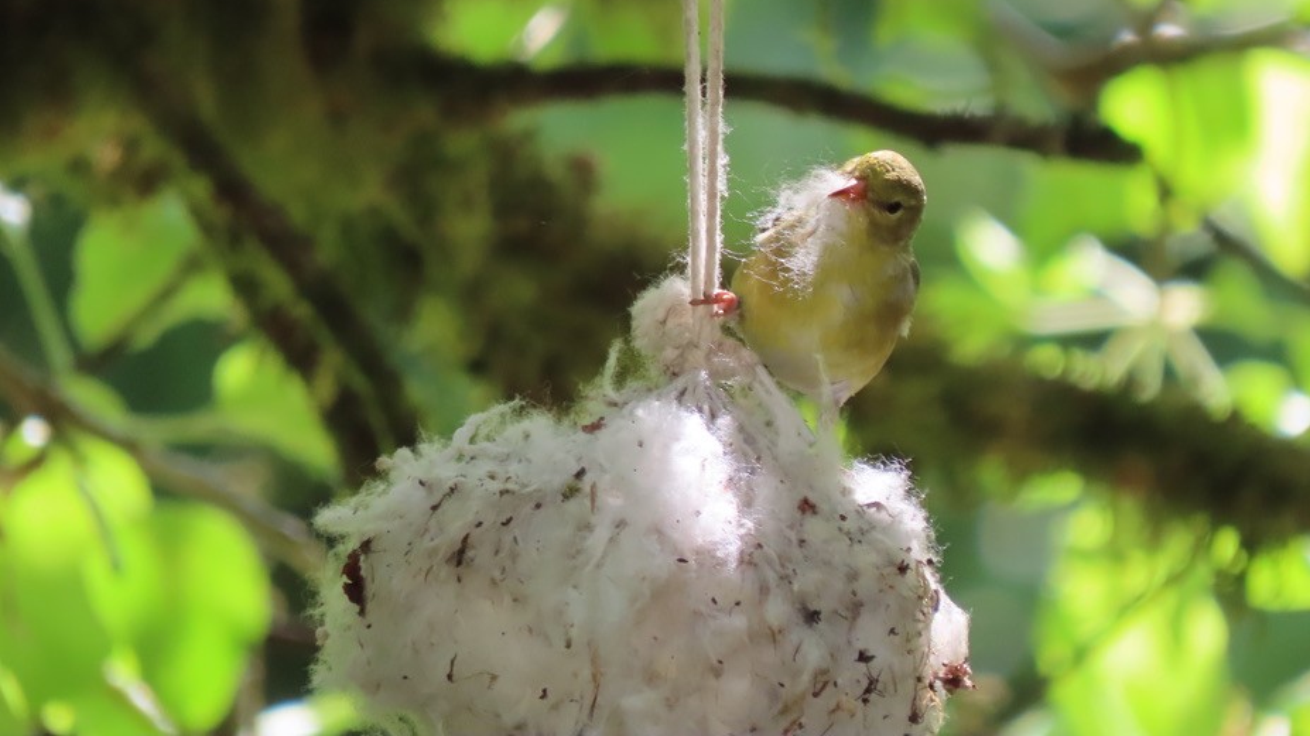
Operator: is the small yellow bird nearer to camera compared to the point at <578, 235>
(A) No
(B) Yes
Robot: (B) Yes
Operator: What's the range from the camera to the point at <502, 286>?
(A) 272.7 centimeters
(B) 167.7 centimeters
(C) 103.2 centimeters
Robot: (C) 103.2 centimeters
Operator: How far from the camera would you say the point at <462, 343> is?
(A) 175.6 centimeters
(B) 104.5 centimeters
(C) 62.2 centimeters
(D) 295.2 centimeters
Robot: (B) 104.5 centimeters
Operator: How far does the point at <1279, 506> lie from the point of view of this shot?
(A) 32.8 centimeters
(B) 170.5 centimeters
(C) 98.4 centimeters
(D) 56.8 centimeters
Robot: (C) 98.4 centimeters
